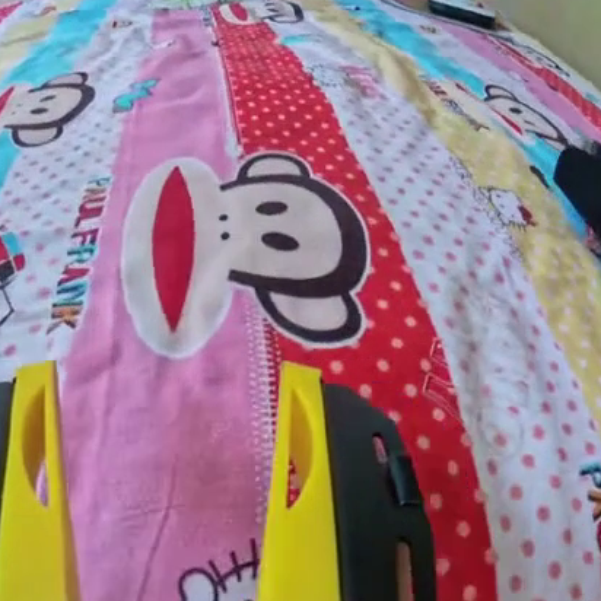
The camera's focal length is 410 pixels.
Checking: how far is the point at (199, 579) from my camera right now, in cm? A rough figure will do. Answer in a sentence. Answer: In this image, the depth of the point at (199, 579) is roughly 14 cm.
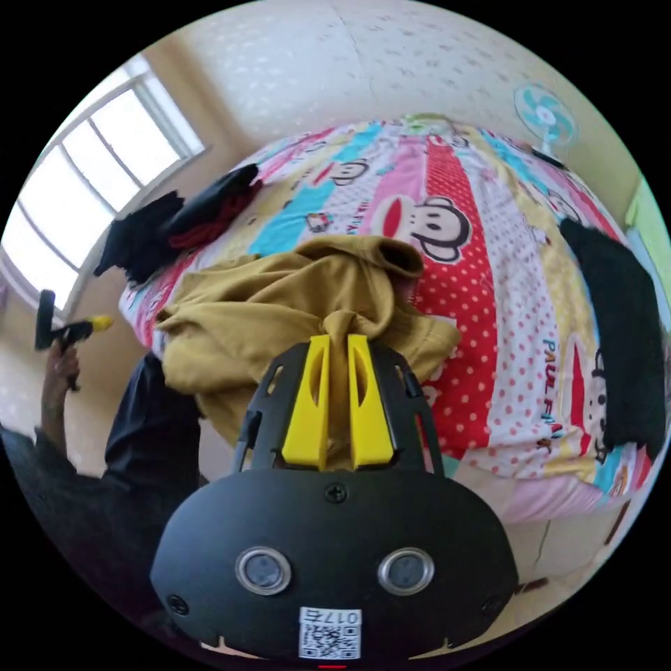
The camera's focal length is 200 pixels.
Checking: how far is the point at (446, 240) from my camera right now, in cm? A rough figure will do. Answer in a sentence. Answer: In this image, the depth of the point at (446, 240) is roughly 27 cm.
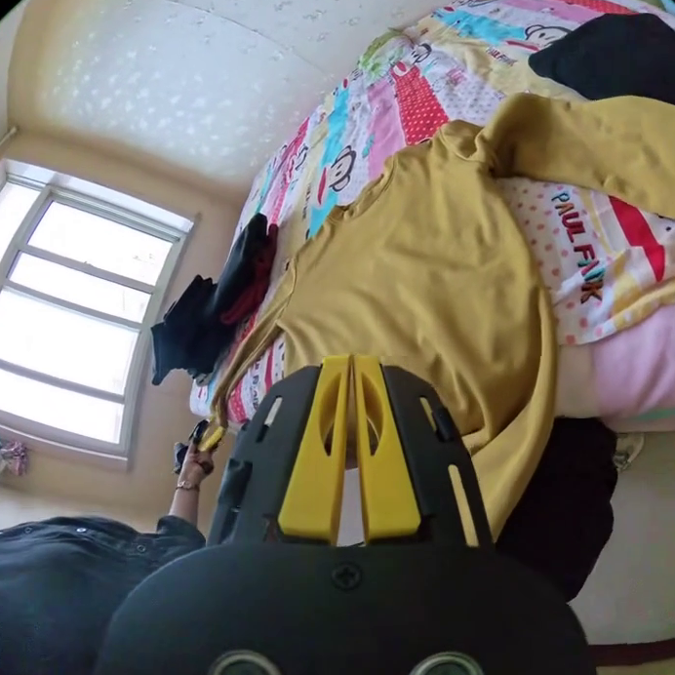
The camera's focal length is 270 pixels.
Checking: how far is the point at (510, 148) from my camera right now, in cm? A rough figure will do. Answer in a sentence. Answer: In this image, the depth of the point at (510, 148) is roughly 28 cm.
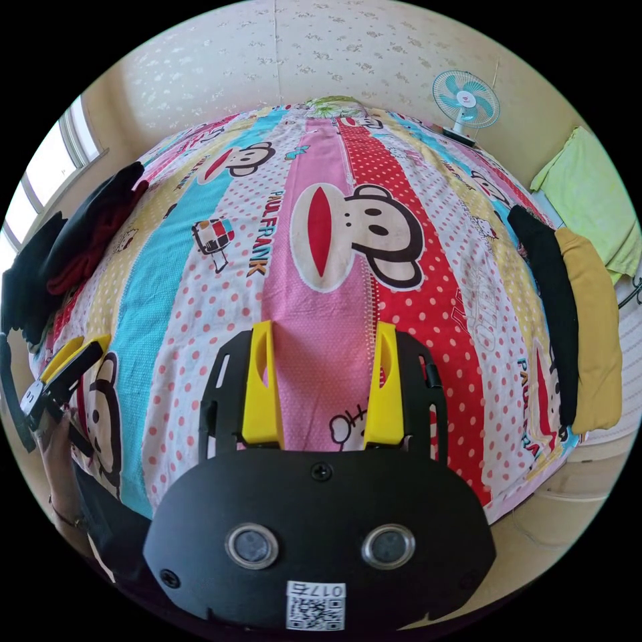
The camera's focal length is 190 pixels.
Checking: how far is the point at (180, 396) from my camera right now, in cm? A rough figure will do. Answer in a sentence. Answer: In this image, the depth of the point at (180, 396) is roughly 14 cm.
